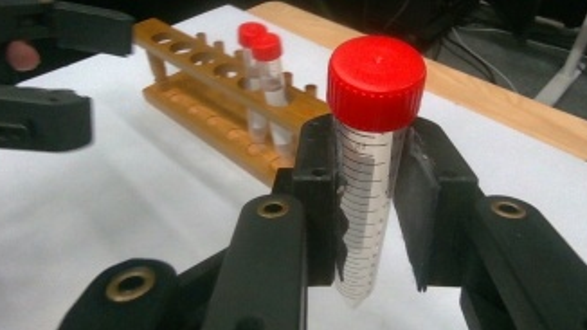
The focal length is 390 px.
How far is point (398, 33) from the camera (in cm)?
164.2
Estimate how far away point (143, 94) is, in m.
0.435
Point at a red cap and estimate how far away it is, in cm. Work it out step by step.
Location: (375, 78)
Edge pixels: (328, 83), (424, 83)
Span in pixels = 424 - 328 = 96 px
True span ≈ 1.7 cm
Distance = focal length * true span / span in pixels = 390 * 1.7 / 96 = 6.9 cm
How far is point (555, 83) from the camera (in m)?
1.509
